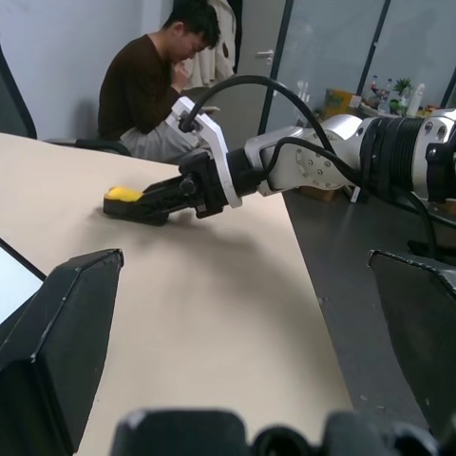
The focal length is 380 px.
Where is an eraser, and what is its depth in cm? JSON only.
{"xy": [123, 195], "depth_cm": 40.6}
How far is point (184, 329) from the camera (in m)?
0.28
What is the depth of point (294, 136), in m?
0.34
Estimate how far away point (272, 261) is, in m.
0.39
